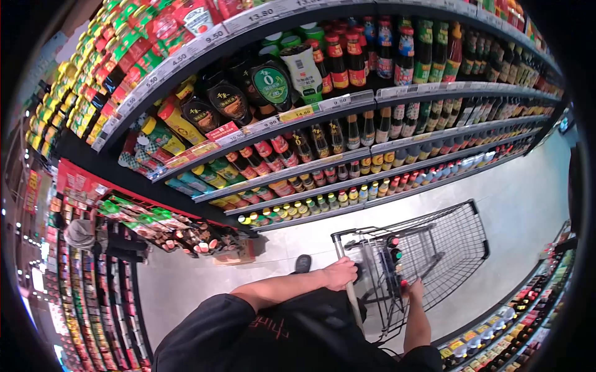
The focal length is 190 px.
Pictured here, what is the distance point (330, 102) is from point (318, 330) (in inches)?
21.15

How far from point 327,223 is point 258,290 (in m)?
1.280

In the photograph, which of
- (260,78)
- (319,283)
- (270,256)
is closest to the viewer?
(260,78)

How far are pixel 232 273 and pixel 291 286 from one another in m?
1.458

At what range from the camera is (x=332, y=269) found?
52.2 centimetres

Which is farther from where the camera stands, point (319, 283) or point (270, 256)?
point (270, 256)

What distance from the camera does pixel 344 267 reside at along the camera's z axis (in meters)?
0.540

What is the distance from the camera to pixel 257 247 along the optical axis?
5.383 feet

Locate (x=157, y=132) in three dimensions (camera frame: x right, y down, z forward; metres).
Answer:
(-0.415, -0.175, 0.446)

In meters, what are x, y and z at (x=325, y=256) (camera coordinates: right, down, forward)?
(0.252, 0.536, 1.459)

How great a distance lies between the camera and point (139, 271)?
200.3cm

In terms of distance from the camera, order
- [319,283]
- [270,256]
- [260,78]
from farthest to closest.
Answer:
[270,256] → [319,283] → [260,78]

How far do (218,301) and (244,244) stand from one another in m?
1.260

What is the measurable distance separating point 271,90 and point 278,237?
1415mm

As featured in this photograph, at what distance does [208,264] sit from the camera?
5.882ft

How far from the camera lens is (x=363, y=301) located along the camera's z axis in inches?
45.59

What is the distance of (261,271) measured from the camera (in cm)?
153.1

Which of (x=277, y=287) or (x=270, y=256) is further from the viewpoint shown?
(x=270, y=256)

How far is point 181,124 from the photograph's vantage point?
18.26 inches

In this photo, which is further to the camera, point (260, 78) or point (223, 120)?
point (223, 120)

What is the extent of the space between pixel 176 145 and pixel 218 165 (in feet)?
0.689

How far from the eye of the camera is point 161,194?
2.719ft

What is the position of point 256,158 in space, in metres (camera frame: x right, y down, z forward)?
(-0.147, -0.120, 0.714)
